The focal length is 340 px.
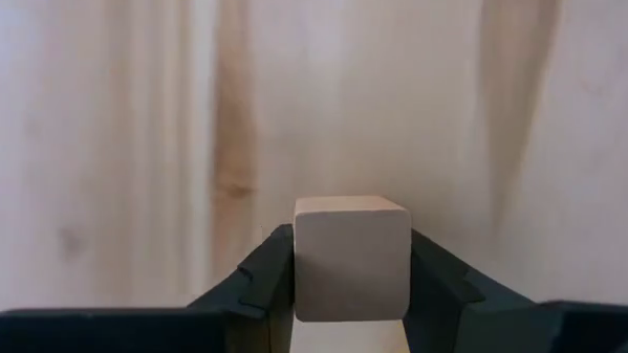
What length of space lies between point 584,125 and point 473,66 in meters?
0.047

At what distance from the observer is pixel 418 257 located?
0.081 meters

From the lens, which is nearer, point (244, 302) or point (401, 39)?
point (244, 302)

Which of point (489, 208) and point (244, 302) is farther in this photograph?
point (489, 208)

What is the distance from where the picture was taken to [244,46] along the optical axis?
12.0 centimetres

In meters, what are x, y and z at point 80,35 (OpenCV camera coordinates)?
(-0.081, -0.049, 0.118)

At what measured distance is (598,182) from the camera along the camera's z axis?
125 mm

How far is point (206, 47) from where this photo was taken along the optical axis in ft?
0.391

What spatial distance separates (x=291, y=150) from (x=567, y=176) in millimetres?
102

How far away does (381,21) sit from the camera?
0.121 metres

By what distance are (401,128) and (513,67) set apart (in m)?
0.046

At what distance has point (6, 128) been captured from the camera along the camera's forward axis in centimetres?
11.8

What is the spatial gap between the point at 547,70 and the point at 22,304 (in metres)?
0.208

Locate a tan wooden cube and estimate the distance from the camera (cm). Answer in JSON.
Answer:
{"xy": [351, 239], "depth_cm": 8.2}

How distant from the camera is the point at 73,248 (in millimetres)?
120

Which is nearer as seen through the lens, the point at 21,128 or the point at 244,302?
the point at 244,302

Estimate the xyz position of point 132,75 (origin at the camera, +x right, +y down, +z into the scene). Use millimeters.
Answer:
(-63, -35, 119)

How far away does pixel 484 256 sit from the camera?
0.409 ft
